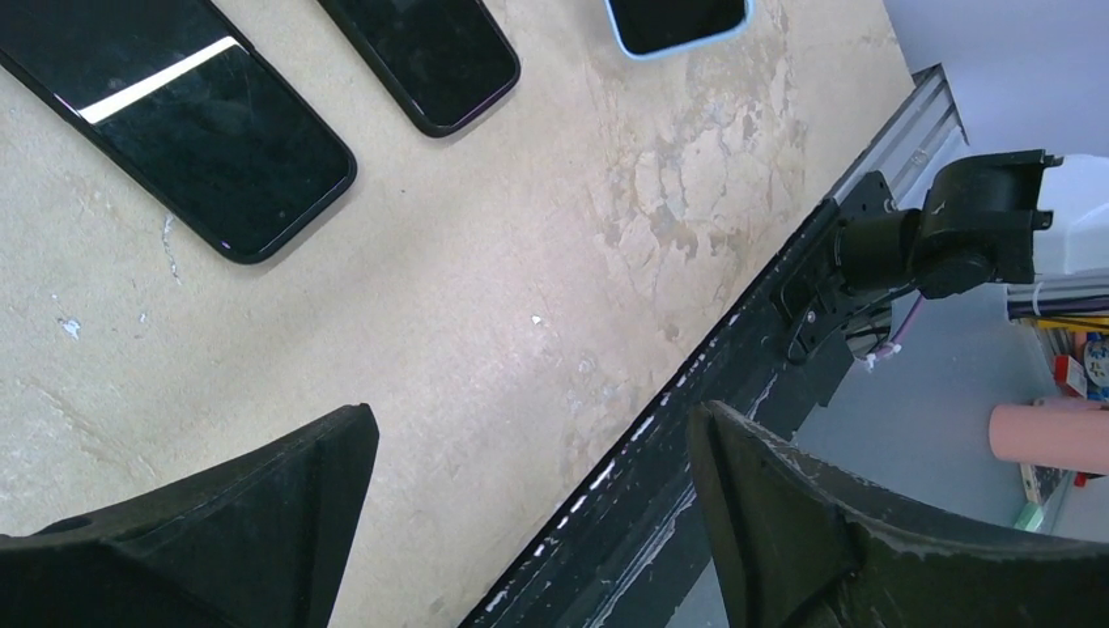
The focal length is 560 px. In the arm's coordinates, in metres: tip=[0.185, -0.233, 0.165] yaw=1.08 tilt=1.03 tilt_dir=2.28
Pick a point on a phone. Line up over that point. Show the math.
Phone: pixel (144, 68)
Where the gripper would land: (381, 393)
Offset right in the image: about -0.104 m
Offset up in the image: about 0.133 m
Image right, in the arm's axes = (cos(yaw), sin(yaw)) = (cos(1.08), sin(1.08)) = (0.471, 0.882)
Image up, in the arm's axes = (-sin(yaw), cos(yaw)) = (-0.882, 0.471)
Move = offset right * image right + offset up * image up = -0.104 * (0.471, 0.882) + 0.133 * (-0.882, 0.471) = (-0.166, -0.029) m
New position = tip + move = (0.185, -0.233) + (-0.166, -0.029) = (0.019, -0.262) m
Distance to move = sqrt((-0.166)^2 + (-0.029)^2) = 0.169 m
Lined up already (within 0.02 m)? 0.169 >= 0.02, so no
